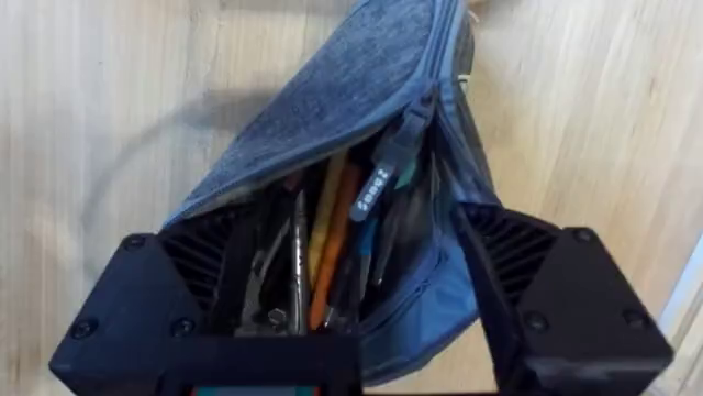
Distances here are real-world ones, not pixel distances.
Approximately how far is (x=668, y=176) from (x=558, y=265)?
0.234 m

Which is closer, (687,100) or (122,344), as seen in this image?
(122,344)

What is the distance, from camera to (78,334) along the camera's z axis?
11.0 centimetres

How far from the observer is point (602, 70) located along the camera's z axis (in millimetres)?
272

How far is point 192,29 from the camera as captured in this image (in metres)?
0.236

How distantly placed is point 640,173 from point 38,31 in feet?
1.306

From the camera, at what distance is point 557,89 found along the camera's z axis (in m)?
0.271

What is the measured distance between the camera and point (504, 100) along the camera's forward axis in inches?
10.54

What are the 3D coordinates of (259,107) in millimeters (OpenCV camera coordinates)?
(-60, -53, 249)

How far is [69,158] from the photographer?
0.792 ft

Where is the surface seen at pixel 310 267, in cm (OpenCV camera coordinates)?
(-2.7, 4.4, 23.4)

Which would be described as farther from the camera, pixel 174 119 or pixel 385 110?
pixel 174 119

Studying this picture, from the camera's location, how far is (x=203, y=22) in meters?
0.236

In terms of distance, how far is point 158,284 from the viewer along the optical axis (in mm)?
126

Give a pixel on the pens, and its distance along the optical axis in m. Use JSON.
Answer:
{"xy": [331, 235], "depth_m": 0.229}

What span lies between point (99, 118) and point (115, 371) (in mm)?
189

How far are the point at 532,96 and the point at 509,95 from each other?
0.016 m

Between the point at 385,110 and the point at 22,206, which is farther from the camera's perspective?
the point at 22,206
